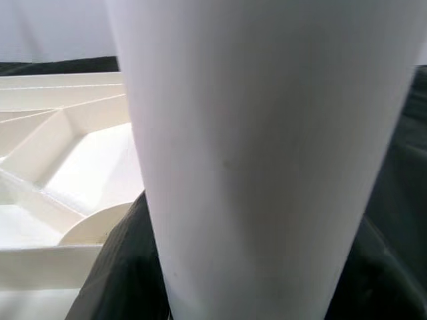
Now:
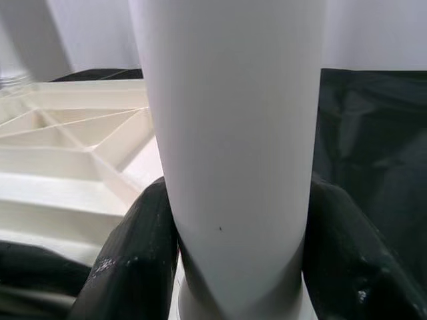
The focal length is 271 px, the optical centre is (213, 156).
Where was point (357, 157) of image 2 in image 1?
hidden
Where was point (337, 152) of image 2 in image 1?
hidden
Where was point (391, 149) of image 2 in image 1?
hidden
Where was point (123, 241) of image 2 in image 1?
on the gripper
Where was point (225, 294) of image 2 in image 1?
out of view
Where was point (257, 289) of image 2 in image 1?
out of view
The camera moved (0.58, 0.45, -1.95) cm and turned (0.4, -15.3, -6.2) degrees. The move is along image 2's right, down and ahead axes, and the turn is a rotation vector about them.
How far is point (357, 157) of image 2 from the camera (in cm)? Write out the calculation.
In image 1: hidden, so can't triangulate
Depth ≈ 24.5 cm
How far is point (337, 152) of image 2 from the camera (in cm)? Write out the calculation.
In image 1: hidden, so can't triangulate
Depth ≈ 25.5 cm
